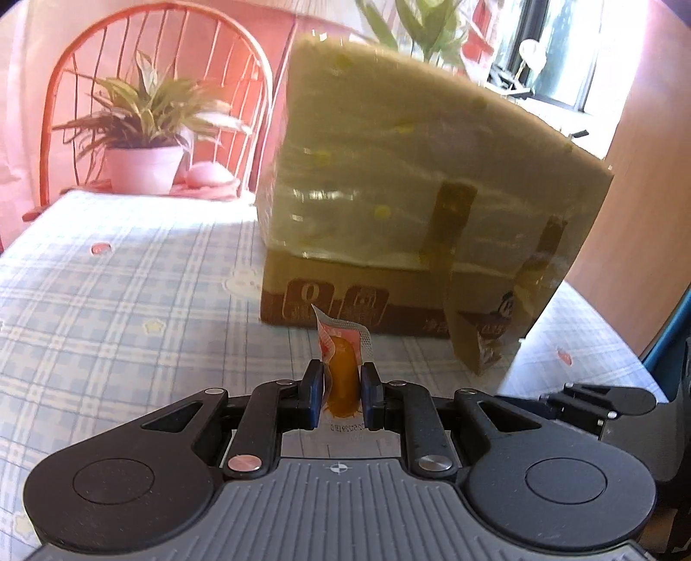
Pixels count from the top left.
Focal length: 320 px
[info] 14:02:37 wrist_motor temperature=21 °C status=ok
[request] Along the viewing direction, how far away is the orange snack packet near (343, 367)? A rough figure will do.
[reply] 136 millimeters from the camera.
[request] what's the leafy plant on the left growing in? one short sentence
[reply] the leafy plant is in a pink pot.
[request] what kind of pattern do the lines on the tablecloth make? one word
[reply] checked
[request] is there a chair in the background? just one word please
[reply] yes
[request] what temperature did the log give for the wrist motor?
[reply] 21 °C
